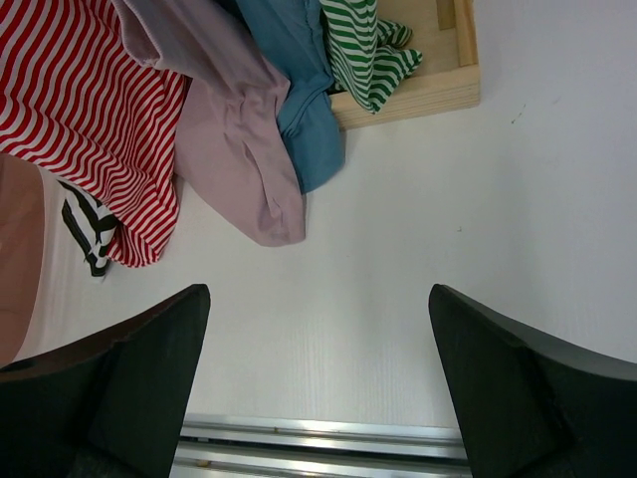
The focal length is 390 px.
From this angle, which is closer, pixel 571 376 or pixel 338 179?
pixel 571 376

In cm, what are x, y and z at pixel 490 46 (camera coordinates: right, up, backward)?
(17.8, 21.0, -41.1)

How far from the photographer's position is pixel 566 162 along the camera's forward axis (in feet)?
1.199

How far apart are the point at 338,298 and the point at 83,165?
11.46 inches

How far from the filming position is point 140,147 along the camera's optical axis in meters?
0.466

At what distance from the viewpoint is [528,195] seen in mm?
373

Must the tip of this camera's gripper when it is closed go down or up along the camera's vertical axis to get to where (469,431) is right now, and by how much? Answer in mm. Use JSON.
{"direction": "down", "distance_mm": 35}

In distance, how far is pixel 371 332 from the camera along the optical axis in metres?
0.402

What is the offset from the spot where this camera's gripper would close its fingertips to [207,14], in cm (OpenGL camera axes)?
(-8.9, 20.1, -15.7)

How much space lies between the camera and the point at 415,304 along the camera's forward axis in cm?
39.2

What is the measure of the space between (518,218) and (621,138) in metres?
0.114

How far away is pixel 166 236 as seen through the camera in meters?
0.508

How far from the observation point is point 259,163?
0.425m

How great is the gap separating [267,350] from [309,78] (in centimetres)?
29.8

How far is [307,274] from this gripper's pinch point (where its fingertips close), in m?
0.290

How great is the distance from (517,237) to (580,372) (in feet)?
1.103

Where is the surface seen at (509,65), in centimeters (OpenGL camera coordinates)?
(19.4, 18.5, -40.1)

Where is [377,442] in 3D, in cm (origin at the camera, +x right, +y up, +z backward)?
(5.4, -19.6, -38.1)

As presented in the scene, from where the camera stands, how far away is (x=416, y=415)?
37.3 cm

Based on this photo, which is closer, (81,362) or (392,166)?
(81,362)

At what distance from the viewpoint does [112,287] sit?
0.535 meters

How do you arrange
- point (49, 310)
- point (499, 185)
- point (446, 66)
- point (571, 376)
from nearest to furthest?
point (571, 376) → point (499, 185) → point (446, 66) → point (49, 310)

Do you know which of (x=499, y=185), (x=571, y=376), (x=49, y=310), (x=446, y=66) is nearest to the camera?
(x=571, y=376)

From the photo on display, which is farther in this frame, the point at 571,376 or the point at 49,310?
the point at 49,310

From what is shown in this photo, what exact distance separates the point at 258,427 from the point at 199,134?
340 millimetres

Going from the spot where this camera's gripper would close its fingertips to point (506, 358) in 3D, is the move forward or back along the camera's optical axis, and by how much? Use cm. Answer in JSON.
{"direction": "back", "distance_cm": 6.1}

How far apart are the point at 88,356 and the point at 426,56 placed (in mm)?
446
